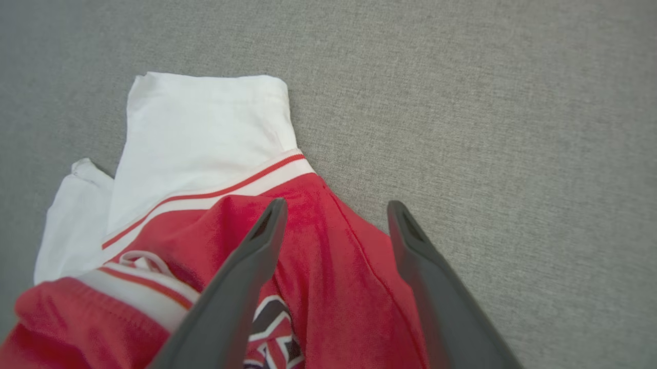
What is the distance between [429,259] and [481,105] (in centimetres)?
11.8

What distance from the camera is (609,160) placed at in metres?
0.134

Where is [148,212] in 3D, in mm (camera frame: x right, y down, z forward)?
(-120, 20, 166)

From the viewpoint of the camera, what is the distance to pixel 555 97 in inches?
5.70

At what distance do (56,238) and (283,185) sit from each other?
0.582ft

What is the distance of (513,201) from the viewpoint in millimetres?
137

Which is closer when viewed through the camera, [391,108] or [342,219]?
[342,219]

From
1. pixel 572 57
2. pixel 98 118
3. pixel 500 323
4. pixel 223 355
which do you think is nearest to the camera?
pixel 223 355

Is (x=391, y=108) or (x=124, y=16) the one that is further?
(x=124, y=16)

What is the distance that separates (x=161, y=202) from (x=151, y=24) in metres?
0.157

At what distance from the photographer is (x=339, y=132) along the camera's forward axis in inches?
6.24

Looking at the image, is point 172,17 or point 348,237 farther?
point 172,17

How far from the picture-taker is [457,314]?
0.062 m

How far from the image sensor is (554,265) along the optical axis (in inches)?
5.08

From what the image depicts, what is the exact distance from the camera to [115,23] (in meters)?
0.215

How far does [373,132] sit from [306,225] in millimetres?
69

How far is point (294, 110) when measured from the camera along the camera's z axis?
6.54 inches

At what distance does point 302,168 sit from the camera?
0.149 meters

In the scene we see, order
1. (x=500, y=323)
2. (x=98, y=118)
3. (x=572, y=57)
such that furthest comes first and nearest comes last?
(x=98, y=118), (x=572, y=57), (x=500, y=323)

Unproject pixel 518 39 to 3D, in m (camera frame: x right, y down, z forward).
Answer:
(0.122, -0.092, 0.156)

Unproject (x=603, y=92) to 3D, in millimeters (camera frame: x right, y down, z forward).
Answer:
(164, -54, 142)

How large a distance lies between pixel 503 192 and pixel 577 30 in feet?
0.403

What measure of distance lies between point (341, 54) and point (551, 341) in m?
0.205
